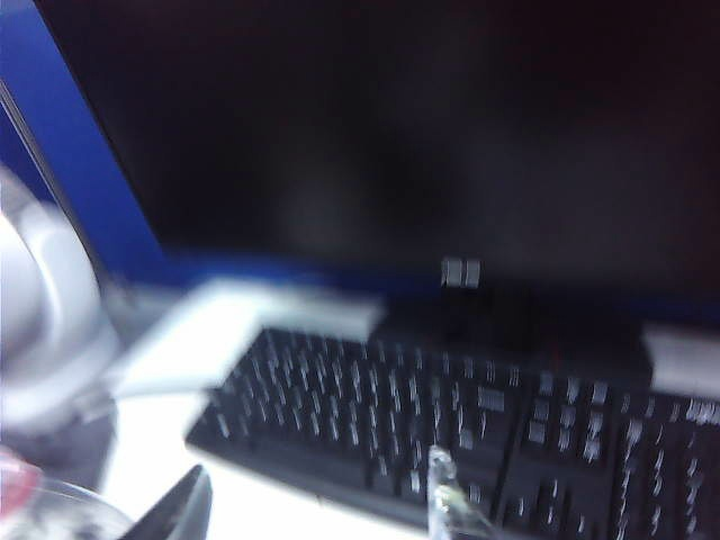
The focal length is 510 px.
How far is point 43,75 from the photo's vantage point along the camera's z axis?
26.05 inches

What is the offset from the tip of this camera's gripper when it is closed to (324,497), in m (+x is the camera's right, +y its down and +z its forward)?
(-0.024, 0.144, 0.309)

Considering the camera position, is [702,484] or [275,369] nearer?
[702,484]

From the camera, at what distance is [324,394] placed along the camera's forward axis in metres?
0.467

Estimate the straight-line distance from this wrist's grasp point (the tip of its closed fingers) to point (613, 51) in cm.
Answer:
25.5

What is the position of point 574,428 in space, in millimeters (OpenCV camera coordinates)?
(155, 119, 385)

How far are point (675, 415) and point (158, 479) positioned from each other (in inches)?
16.76

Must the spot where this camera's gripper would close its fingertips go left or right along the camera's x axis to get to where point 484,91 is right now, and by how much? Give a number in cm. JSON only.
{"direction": "right", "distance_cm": 7.6}

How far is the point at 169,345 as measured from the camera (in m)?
0.627

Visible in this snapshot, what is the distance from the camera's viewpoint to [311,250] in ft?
1.418

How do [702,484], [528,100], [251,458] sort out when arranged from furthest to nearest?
[251,458] > [702,484] > [528,100]

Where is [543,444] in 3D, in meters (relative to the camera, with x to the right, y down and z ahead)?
(0.131, 0.131, 0.381)

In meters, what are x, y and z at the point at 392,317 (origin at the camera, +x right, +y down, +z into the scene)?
(0.028, 0.055, 0.570)

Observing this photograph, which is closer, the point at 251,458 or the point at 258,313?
the point at 251,458

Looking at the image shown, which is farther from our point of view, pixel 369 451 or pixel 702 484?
pixel 369 451

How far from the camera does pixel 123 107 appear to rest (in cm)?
42.2

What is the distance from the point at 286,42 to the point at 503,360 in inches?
12.12

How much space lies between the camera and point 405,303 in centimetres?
58.7

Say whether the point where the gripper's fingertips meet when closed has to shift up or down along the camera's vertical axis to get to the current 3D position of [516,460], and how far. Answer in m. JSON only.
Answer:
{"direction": "down", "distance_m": 0.104}

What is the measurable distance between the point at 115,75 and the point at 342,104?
199 millimetres

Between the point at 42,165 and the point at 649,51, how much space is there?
2.684 feet

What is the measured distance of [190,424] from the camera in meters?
0.486

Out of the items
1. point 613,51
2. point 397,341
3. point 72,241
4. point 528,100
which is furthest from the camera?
point 72,241

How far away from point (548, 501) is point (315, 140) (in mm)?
297

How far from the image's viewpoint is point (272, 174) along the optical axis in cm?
39.9

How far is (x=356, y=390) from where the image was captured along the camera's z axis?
46.1cm

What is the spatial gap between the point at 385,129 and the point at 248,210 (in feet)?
0.513
